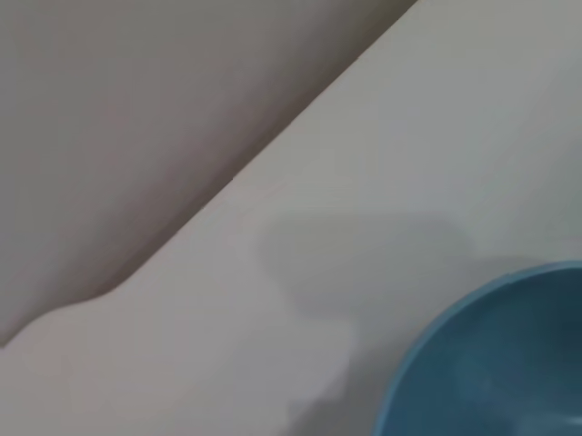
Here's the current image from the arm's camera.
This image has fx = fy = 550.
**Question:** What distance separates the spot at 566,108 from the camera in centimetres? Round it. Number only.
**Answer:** 29

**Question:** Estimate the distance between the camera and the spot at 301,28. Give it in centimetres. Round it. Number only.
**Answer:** 32

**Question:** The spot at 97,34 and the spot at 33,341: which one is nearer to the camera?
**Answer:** spot at 97,34

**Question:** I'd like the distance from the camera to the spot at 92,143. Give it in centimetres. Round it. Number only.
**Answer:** 27

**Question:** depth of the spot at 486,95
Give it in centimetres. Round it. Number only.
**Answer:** 30

